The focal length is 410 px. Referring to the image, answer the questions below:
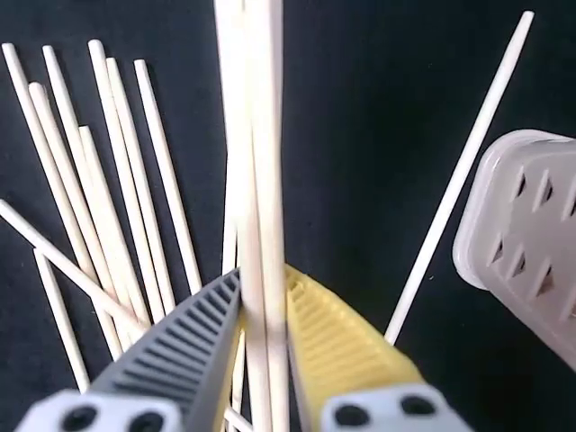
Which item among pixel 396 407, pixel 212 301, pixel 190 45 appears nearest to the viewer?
pixel 396 407

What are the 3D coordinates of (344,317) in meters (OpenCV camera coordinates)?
(0.017, 0.027, 0.104)

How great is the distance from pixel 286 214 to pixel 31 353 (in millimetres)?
152

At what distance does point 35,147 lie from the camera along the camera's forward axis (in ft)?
0.615

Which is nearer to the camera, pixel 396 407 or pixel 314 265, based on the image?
pixel 396 407

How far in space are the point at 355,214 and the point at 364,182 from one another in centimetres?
1.5

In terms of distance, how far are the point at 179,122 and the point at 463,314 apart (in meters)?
0.161

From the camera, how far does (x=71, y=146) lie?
186mm

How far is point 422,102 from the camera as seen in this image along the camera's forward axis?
0.575ft

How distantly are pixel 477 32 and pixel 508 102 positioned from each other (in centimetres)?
3.2

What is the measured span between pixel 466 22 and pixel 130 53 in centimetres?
14.1

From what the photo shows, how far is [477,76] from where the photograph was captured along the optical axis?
0.565ft

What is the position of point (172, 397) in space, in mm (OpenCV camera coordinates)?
(-20, 36, 79)

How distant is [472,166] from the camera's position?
18.0cm

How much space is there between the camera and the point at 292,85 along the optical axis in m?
0.176

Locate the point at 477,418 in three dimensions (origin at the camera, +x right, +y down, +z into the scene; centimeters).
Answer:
(10.3, 10.7, 21.2)

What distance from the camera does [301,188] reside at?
0.186 meters

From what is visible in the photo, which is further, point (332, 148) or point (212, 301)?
point (332, 148)

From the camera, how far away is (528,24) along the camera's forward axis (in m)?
0.166

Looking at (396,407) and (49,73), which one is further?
(49,73)

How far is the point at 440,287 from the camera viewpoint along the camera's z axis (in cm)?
19.5

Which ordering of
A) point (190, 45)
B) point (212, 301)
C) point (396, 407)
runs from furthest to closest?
point (190, 45)
point (212, 301)
point (396, 407)

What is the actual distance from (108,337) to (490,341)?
189mm
